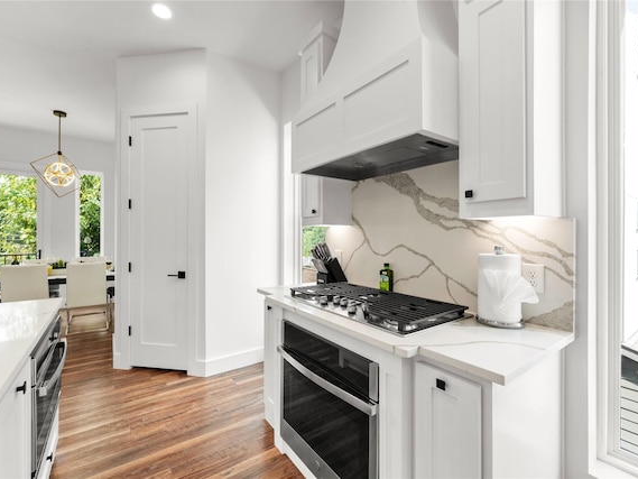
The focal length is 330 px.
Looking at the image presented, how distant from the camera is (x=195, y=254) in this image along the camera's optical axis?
2.97 m

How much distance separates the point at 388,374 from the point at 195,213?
2349 mm

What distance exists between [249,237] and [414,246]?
5.86ft

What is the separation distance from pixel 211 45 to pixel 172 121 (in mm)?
752

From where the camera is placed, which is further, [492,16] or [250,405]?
[250,405]

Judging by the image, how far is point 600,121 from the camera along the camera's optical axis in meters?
1.36

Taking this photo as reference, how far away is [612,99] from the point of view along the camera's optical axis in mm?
1354

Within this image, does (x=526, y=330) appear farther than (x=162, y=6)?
No

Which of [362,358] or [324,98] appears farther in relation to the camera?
[324,98]

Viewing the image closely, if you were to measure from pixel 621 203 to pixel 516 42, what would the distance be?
2.48ft

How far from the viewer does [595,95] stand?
1359 millimetres

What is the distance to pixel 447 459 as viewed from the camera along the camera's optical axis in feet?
3.53

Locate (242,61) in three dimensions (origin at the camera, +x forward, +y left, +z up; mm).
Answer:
(3139, 734, 1706)

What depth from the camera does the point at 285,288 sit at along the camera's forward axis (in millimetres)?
2336

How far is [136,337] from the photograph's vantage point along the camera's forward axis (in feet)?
9.92

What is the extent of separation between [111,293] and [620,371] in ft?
17.7

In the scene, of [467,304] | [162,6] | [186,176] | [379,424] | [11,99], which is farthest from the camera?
[11,99]

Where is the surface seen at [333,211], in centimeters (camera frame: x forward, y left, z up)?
(233, -10, 20)

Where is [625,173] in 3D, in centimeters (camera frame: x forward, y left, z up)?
(135, -122, 26)

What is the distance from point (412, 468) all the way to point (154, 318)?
8.58 ft

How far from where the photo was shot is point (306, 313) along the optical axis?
5.25 ft

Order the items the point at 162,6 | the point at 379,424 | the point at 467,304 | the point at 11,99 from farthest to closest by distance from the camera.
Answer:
1. the point at 11,99
2. the point at 162,6
3. the point at 467,304
4. the point at 379,424

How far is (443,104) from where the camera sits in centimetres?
137
